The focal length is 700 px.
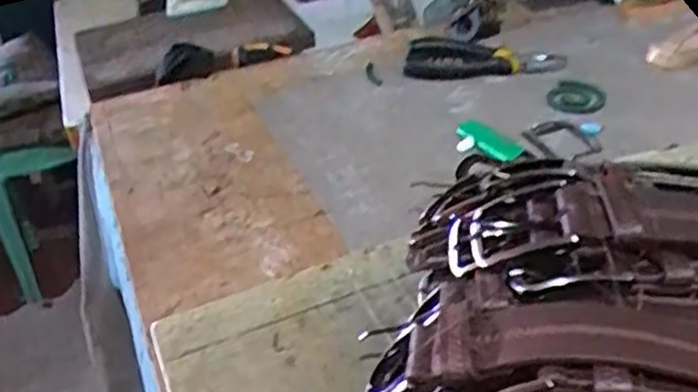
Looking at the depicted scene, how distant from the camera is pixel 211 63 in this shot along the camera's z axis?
2.450 ft

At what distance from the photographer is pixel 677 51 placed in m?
0.701

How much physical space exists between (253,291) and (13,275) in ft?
5.239

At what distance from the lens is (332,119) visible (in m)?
0.656

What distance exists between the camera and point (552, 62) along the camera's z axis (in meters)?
0.705

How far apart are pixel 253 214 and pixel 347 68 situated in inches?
9.80

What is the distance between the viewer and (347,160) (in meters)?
0.606

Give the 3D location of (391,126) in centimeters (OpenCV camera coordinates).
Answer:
(3.9, -6.4, 65.0)

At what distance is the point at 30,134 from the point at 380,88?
107.0 centimetres

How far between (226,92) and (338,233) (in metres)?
0.287

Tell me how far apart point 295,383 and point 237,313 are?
0.067 meters

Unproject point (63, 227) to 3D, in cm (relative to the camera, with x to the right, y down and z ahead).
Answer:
(-82.3, 9.1, 202.8)

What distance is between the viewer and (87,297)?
0.758 m

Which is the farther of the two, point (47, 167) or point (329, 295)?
point (47, 167)

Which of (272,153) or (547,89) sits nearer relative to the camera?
(272,153)

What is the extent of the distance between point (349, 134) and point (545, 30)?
286mm

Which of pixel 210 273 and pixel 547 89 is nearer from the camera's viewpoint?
pixel 210 273

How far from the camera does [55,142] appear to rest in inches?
59.85

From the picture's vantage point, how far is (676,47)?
2.313 feet

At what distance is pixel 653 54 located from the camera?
0.696 metres

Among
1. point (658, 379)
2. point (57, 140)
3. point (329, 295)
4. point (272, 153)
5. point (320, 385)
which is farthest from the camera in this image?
point (57, 140)

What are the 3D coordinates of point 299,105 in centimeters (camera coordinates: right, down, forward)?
(-4.8, -8.9, 69.0)

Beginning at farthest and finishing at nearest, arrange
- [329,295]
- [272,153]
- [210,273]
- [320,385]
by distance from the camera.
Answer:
[272,153] > [210,273] > [329,295] > [320,385]
